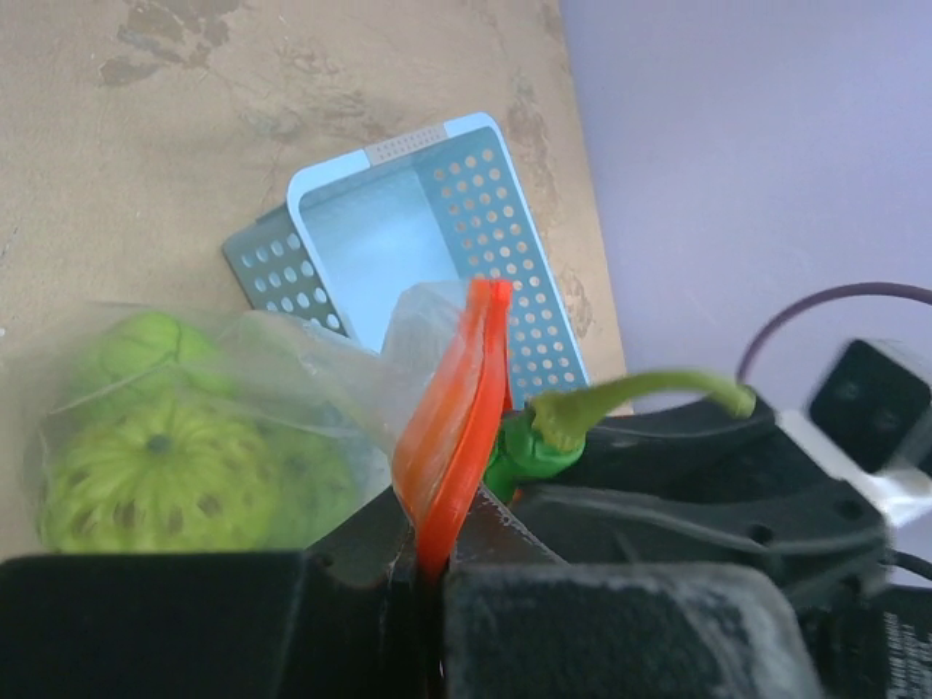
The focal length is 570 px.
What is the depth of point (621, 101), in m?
0.74
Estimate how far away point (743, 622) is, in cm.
3.3
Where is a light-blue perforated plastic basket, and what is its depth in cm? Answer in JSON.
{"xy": [425, 204], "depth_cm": 46.6}
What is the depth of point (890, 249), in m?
0.60
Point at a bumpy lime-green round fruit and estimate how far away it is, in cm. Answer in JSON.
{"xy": [176, 476], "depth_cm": 23.2}
